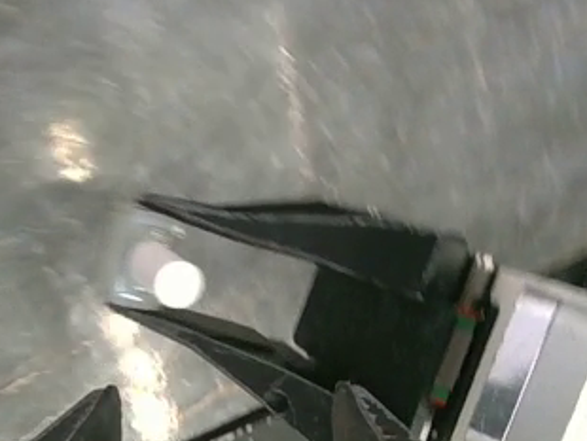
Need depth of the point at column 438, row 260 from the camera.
~22.0 cm
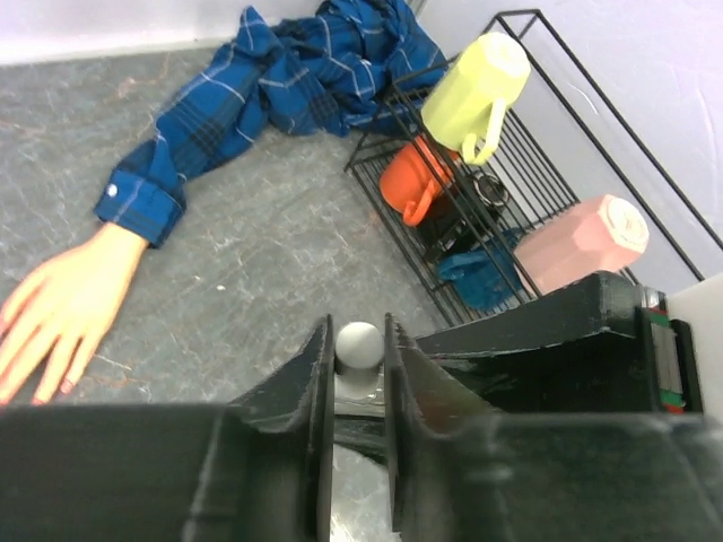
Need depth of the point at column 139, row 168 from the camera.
~45.7 cm
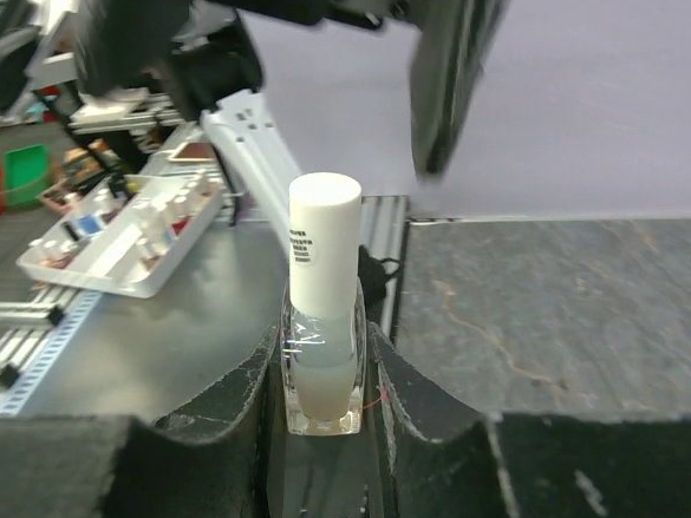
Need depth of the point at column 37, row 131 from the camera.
~348.5 cm
